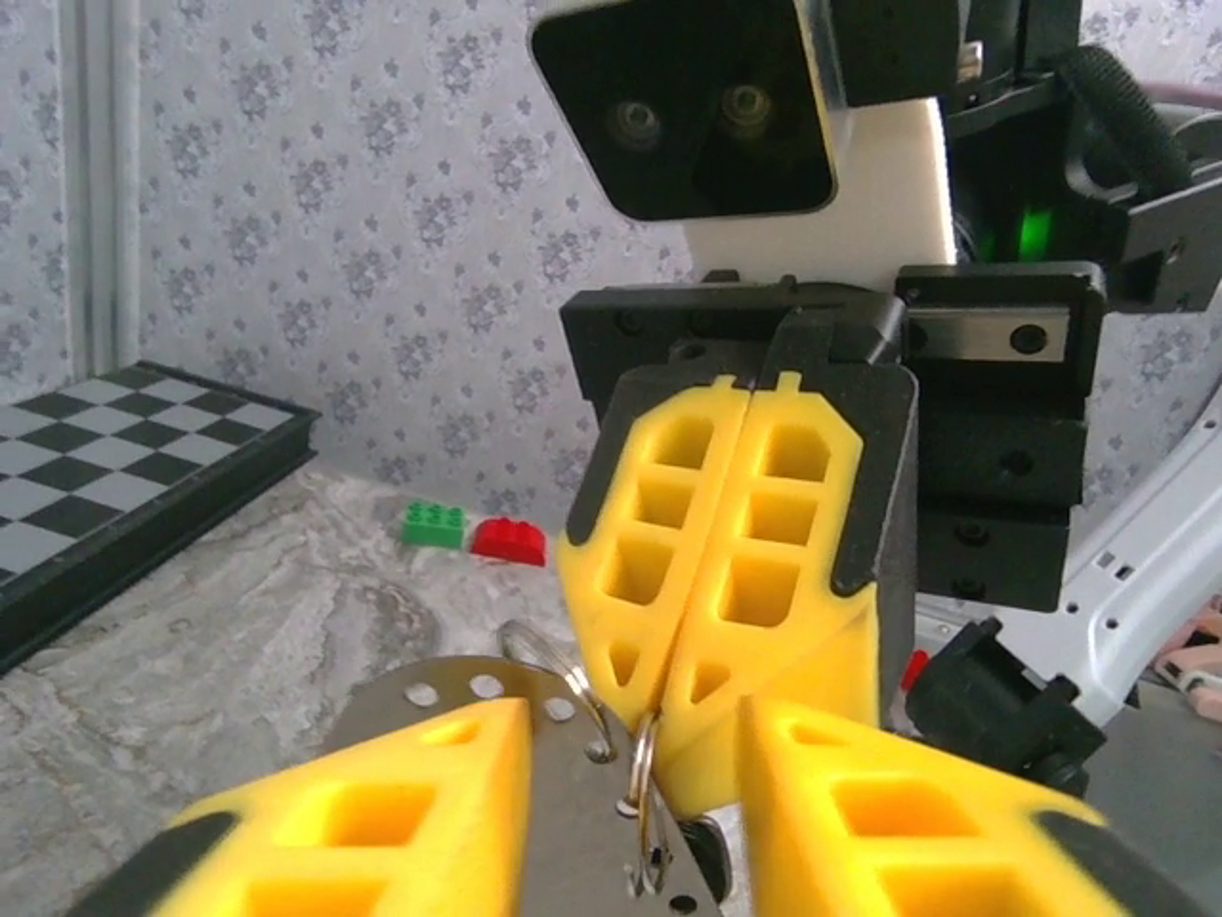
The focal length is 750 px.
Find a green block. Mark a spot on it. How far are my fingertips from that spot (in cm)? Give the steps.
Where the fingertips would meet: at (630, 741), depth ≈ 9.3 cm
Green block: at (430, 524), depth ≈ 60.8 cm
Ahead = object depth - fingertip depth = 60.8 - 9.3 = 51.5 cm
Right of the fingertips ≈ -15.5 cm
Down from the fingertips ≈ 1.7 cm
Straight-line distance = sqrt(ahead^2 + right^2 + down^2) = sqrt(51.5^2 + (-15.5)^2 + 1.7^2) = 53.8 cm
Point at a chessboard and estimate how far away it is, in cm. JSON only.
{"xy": [125, 463], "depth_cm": 53.0}
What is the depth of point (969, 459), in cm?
14.1
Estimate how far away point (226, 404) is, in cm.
64.8
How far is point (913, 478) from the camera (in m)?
0.12
